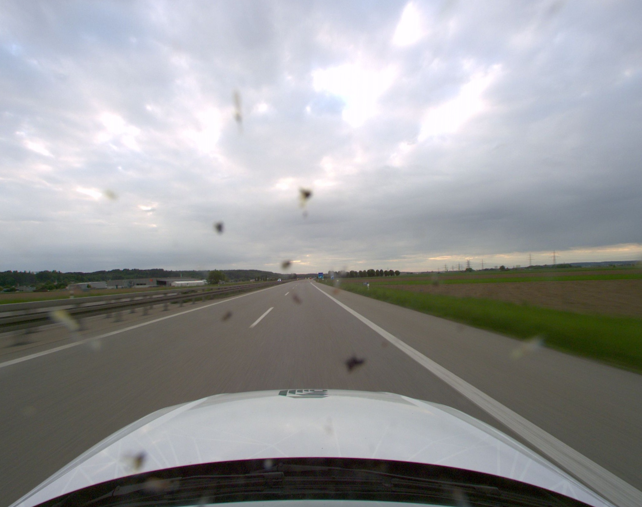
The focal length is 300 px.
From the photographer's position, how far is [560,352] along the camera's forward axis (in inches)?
238

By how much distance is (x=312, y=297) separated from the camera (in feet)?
73.9

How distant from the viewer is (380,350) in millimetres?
6066

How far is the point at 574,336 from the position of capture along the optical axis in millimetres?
6536

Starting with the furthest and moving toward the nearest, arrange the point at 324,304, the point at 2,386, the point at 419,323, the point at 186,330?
1. the point at 324,304
2. the point at 419,323
3. the point at 186,330
4. the point at 2,386

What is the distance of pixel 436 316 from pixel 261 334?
689cm

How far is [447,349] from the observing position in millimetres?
6191

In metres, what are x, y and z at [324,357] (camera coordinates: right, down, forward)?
(0.04, 1.95, 5.55)

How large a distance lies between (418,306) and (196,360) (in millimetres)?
11255

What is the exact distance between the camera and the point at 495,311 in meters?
9.30

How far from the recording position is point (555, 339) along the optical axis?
693 cm

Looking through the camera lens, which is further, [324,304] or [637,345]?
[324,304]

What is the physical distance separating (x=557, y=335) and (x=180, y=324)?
10.4 m

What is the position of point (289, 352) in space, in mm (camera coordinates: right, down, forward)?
(-652, 1993, 5899)

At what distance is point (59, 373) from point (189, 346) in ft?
7.64

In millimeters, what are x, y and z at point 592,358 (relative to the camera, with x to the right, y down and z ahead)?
(4873, 1891, 5668)

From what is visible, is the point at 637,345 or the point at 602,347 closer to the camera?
the point at 637,345

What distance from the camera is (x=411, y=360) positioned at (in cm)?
536

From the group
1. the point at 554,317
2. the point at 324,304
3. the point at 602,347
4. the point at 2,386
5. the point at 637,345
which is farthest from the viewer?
the point at 324,304

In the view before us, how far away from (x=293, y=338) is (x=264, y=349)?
124 centimetres

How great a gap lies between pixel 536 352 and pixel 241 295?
22.3 metres

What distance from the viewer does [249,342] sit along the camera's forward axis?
6797 mm
